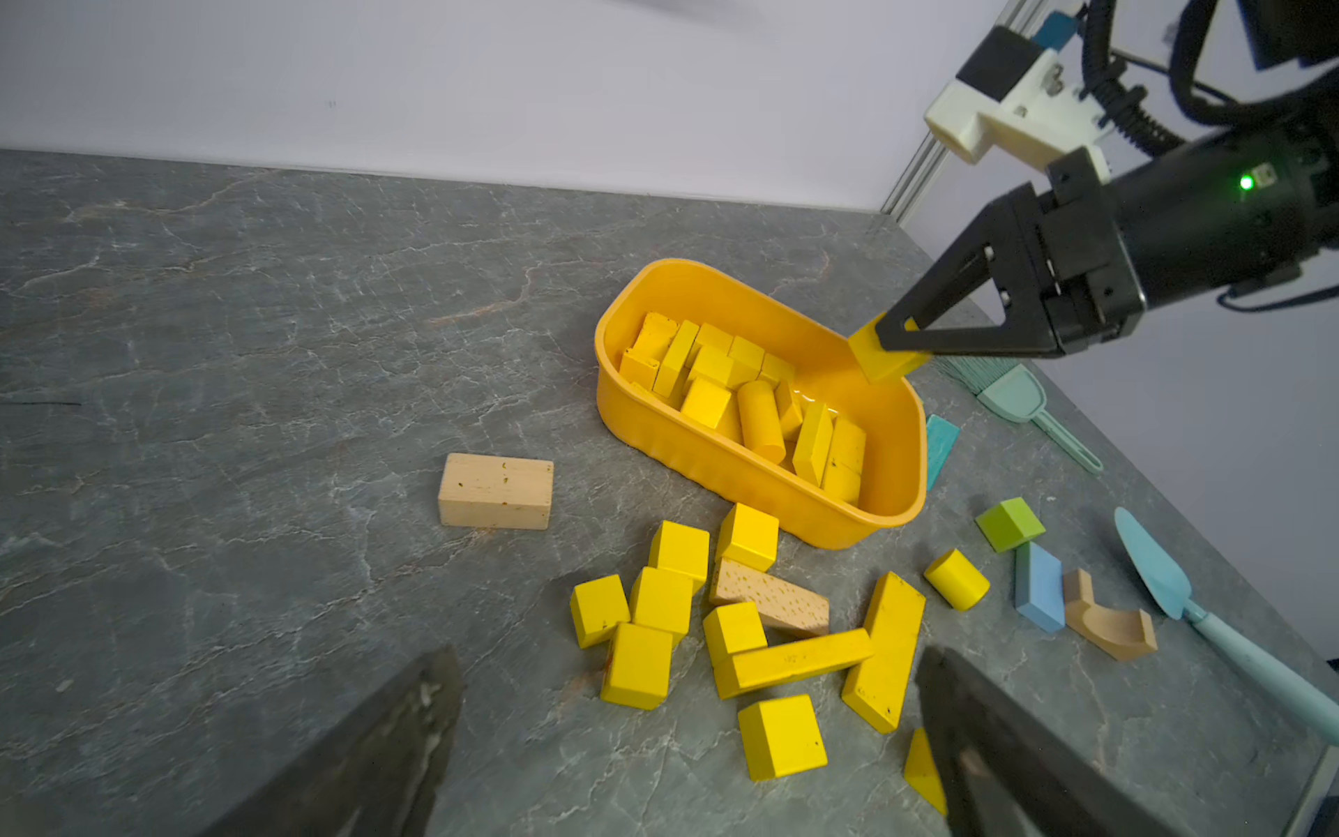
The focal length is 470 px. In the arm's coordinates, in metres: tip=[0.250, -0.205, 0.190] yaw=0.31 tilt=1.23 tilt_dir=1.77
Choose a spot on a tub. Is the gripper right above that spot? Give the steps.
Tub: at (724, 464)
Spot straight below the gripper: (561, 789)
Gap right in the picture ≈ 0.073 m
Gap up in the picture ≈ 0.155 m
Picture right, in the arm's axes = (cos(yaw), sin(yaw)) = (cos(0.31), sin(0.31)) = (0.952, 0.305)
Picture up, in the arm's axes = (-sin(yaw), cos(yaw)) = (-0.305, 0.952)
Move = gap right × picture right + gap up × picture up = 0.073 × (0.952, 0.305) + 0.155 × (-0.305, 0.952) = (0.022, 0.170) m
New position = tip + move = (0.250, -0.205) + (0.022, 0.170) = (0.272, -0.035) m
Distance to move = √(0.022² + 0.170²) = 0.171 m
Lined up (within 0.02 m)? 0.171 ≥ 0.02, so no
